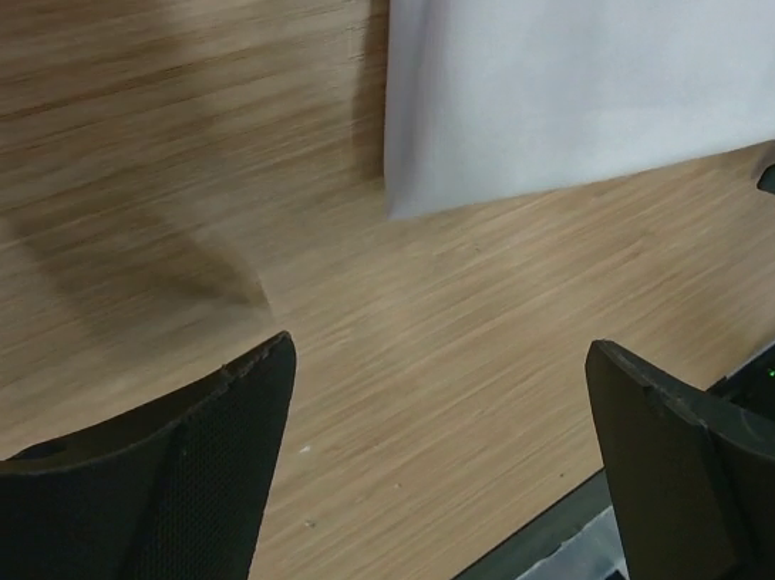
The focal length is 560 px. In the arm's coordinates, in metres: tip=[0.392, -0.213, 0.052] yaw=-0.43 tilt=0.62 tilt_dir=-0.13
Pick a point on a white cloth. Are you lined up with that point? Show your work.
White cloth: pixel (560, 58)
Spot straight below the gripper: (379, 274)
Gap right in the picture ≈ 0.043 m
Gap up in the picture ≈ 0.064 m
Picture right, in the arm's axes = (cos(yaw), sin(yaw)) = (cos(-0.43), sin(-0.43)) = (0.909, -0.417)
Picture up, in the arm's axes = (-sin(yaw), cos(yaw)) = (0.417, 0.909)
Move = gap right × picture right + gap up × picture up = 0.043 × (0.909, -0.417) + 0.064 × (0.417, 0.909) = (0.066, 0.040) m
Goal = tip + move = (0.392, -0.213) + (0.066, 0.040) = (0.458, -0.173) m
Distance to move = √(0.066² + 0.040²) = 0.077 m
Lined up (within 0.02 m)? 0.077 ≥ 0.02, so no
